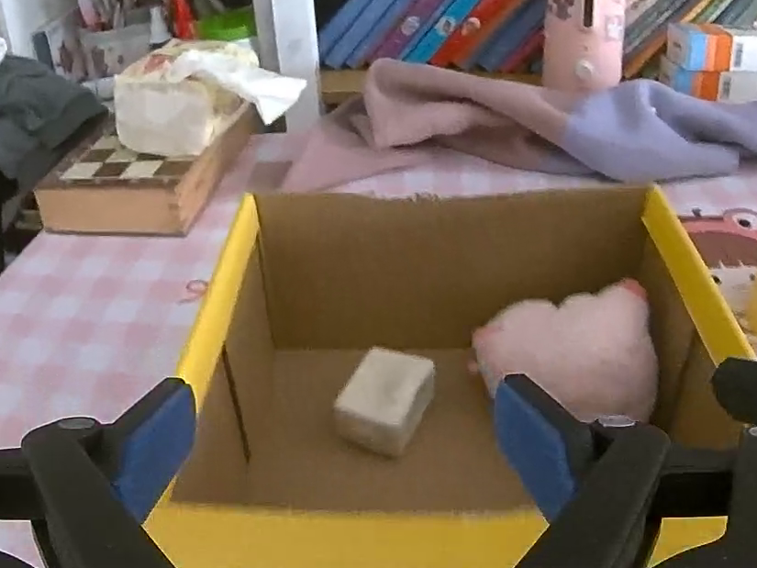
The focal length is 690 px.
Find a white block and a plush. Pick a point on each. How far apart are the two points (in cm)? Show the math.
White block: pixel (383, 400), depth ~ 35.4 cm
Plush: pixel (586, 350), depth ~ 32.5 cm
Offset across the image ~ 10.5 cm
Depth offset = 35.4 - 32.5 = 2.9 cm
Total distance = sqrt(offset across the image**2 + depth offset**2) = sqrt(10.5**2 + 2.9**2) = 10.9 cm
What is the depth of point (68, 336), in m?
0.459
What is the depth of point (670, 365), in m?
0.313
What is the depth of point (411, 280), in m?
0.398
